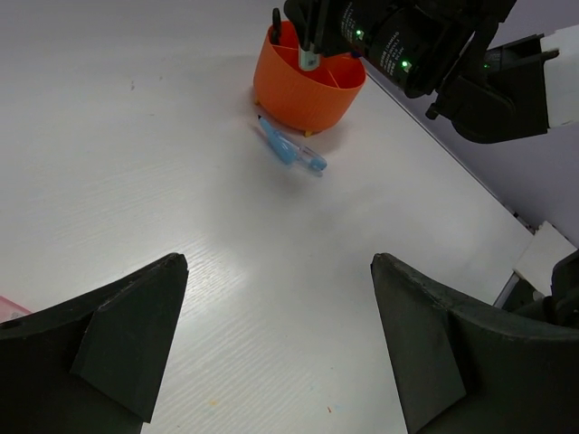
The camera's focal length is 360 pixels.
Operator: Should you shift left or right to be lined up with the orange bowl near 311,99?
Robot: Going by the photo, right.
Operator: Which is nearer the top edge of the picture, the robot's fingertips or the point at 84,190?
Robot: The point at 84,190 is closer to the top edge than the robot's fingertips.
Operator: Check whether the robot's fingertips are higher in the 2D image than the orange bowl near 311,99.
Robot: No.
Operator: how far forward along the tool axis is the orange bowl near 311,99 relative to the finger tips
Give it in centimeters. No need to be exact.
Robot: Around 33 cm forward.
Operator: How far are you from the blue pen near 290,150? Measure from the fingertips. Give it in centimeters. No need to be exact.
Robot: Estimated at 33 cm.
